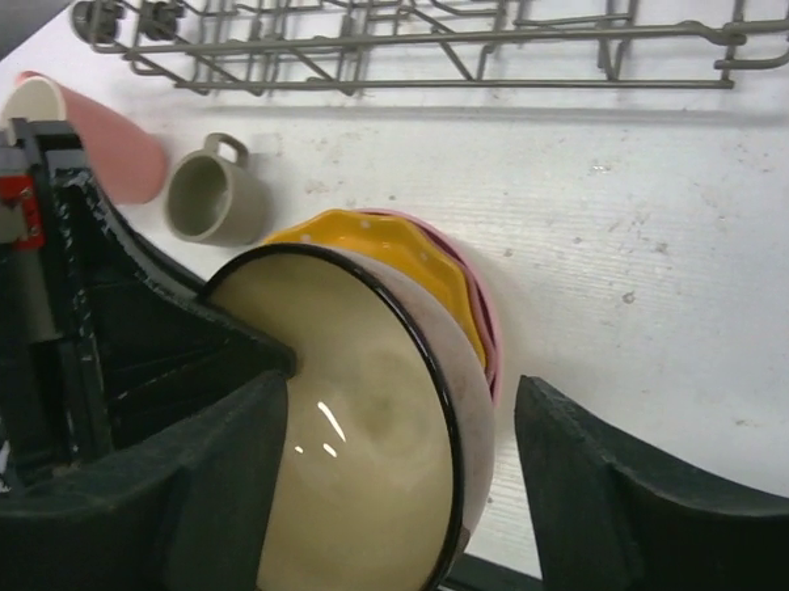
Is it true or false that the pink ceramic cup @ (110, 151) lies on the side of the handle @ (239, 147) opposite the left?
False

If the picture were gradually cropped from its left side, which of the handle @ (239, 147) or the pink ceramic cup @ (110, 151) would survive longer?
The handle

